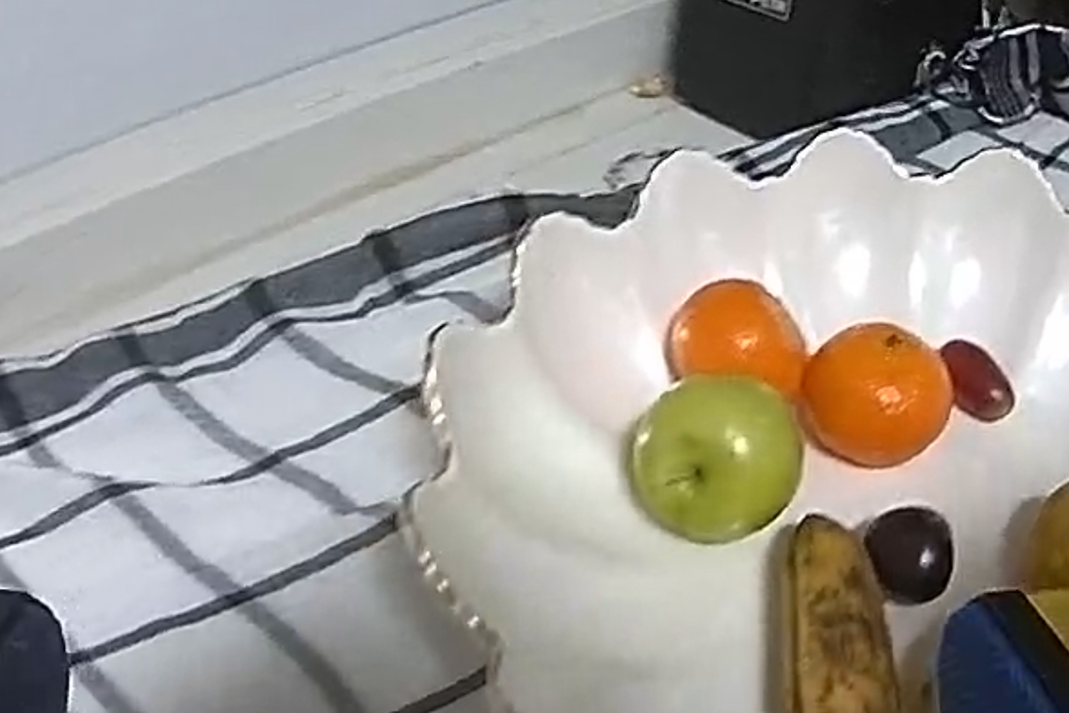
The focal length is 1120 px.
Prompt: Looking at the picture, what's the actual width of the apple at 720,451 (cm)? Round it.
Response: 5

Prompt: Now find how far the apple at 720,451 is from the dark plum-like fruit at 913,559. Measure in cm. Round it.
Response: 6

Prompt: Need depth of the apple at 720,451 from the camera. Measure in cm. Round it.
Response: 30

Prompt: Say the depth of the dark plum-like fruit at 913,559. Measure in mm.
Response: 287

